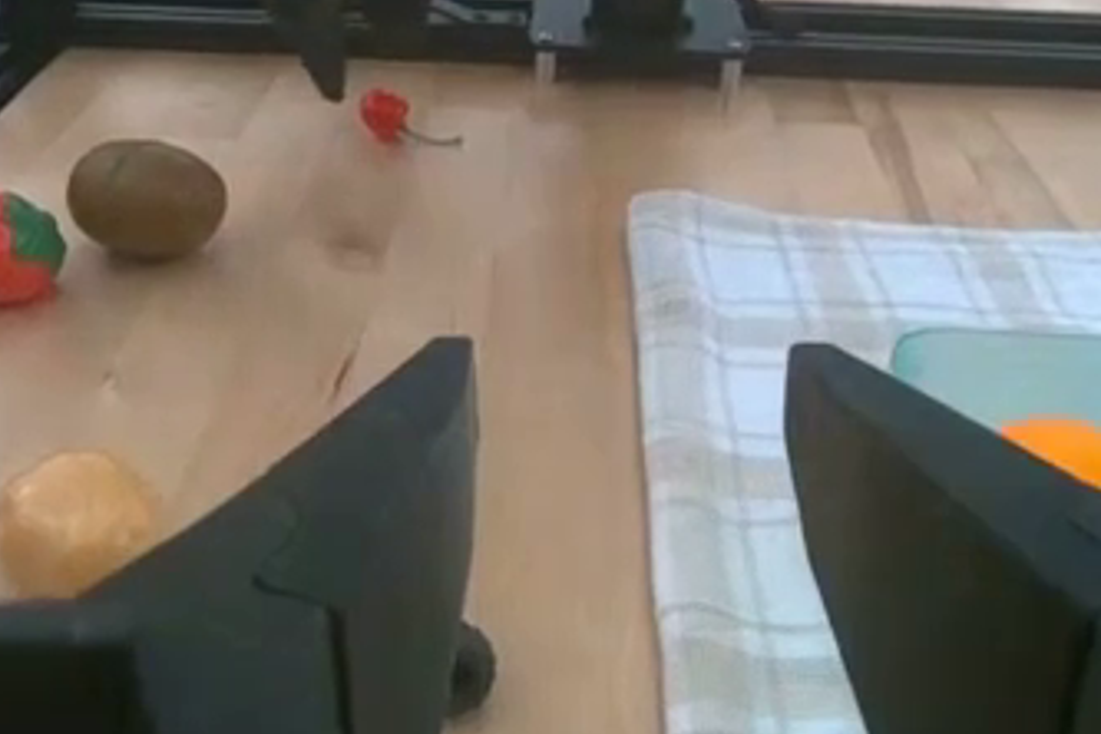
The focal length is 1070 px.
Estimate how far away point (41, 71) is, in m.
0.62
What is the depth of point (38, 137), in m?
0.55
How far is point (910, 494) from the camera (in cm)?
7.9
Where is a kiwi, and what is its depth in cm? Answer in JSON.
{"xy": [147, 190], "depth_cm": 43.9}
